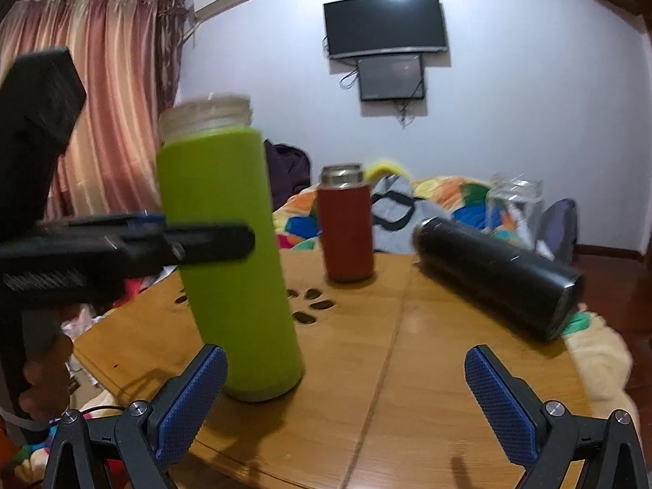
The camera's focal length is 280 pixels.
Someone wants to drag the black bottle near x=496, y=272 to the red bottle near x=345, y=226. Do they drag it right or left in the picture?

left

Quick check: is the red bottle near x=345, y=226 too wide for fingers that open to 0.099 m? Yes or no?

No.

